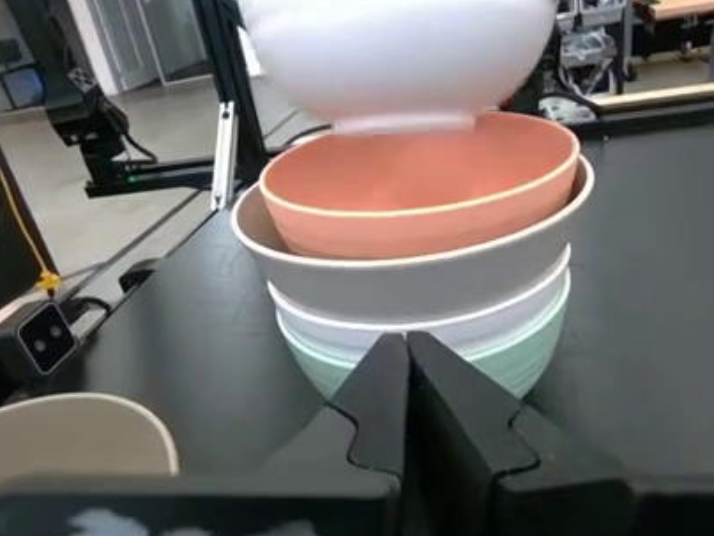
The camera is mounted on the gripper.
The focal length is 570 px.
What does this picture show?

A black gripper points toward a stack of differently coloured bowls on a dark table, with a white bowl above them and part of a beige one at the lower left.

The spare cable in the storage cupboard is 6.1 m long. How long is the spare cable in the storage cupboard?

6.1 m

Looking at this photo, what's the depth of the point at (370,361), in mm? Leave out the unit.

91

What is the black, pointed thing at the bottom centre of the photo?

It is the gripper, with its two fingers close together.

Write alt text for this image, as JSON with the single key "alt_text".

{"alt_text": "Stacked pastel bowls on a dark tabletop, seen from behind a black gripper in a workshop-like room."}

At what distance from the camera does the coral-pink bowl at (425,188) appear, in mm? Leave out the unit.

306

